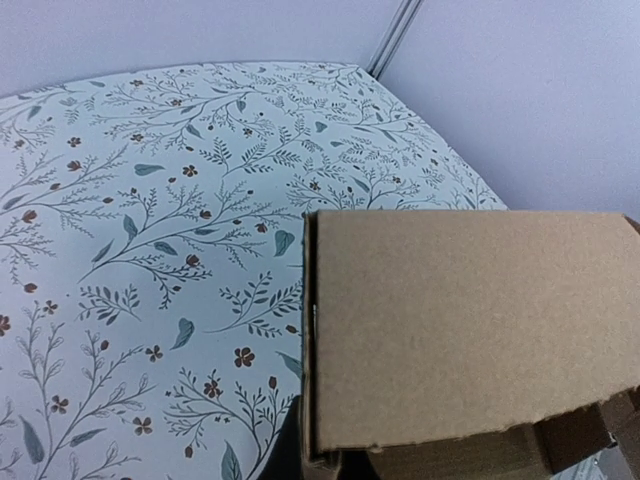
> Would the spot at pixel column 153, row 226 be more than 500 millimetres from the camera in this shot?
No.
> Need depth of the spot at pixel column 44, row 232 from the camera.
234 millimetres.
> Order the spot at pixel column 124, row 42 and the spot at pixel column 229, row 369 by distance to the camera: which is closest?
The spot at pixel column 229, row 369.
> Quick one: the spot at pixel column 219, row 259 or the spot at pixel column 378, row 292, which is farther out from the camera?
The spot at pixel column 219, row 259.
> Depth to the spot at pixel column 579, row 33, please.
403 millimetres.
